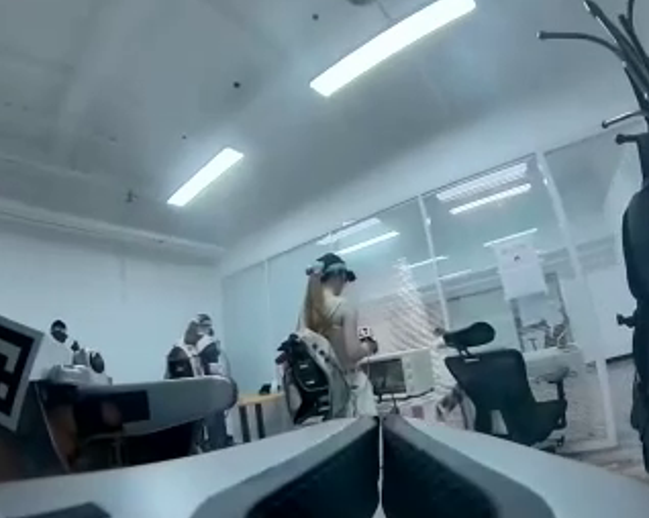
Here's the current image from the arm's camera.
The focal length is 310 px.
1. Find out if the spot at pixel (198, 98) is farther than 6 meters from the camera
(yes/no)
No.
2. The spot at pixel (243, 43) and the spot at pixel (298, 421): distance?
Approx. 301.2 centimeters.
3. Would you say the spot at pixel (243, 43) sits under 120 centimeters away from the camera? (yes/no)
No.
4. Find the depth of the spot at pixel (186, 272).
Approx. 451.5 centimeters.
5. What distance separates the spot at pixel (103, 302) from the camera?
Approx. 367.4 centimeters.
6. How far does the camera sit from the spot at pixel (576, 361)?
Approx. 169.5 centimeters.
